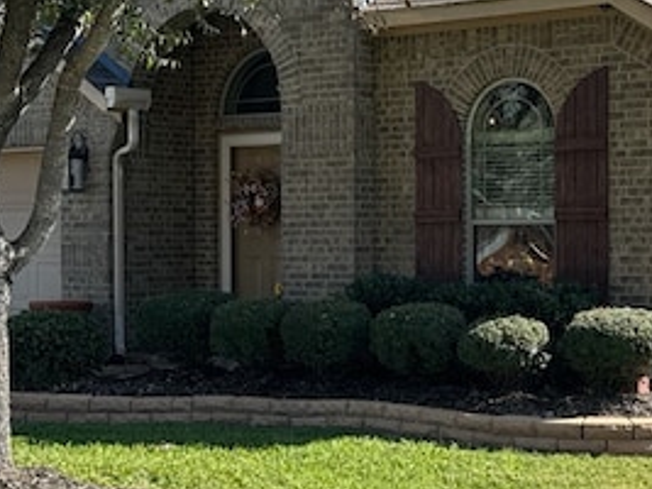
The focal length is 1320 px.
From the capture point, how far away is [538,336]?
9.76 m

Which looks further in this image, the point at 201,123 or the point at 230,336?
the point at 201,123

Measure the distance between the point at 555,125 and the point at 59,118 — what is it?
517cm

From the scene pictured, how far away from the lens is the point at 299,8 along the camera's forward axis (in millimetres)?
12299

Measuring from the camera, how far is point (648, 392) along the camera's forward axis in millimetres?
9975

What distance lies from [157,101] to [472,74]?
152 inches

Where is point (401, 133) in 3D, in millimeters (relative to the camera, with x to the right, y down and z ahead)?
(695, -1017, 12083)

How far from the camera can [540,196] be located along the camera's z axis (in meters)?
11.4

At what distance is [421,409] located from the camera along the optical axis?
962 centimetres

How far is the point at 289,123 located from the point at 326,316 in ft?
8.18

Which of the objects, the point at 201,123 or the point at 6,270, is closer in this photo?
the point at 6,270

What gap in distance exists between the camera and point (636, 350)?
373 inches

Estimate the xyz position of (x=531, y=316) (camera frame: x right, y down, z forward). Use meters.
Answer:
(1.63, 0.57, 10.45)

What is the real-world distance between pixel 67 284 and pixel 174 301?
2.29 metres

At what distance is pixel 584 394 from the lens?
9.85 m

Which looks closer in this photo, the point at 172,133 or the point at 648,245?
the point at 648,245

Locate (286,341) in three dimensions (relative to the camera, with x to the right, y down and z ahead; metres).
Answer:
(-0.31, 0.78, 10.81)

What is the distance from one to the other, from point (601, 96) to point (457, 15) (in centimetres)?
145

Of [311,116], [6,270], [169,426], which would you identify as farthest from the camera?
[311,116]

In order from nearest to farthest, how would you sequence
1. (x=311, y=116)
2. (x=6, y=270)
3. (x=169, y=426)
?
(x=6, y=270) < (x=169, y=426) < (x=311, y=116)

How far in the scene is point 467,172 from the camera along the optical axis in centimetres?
1171

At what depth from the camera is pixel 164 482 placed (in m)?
7.93

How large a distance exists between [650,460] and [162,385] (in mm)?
4439
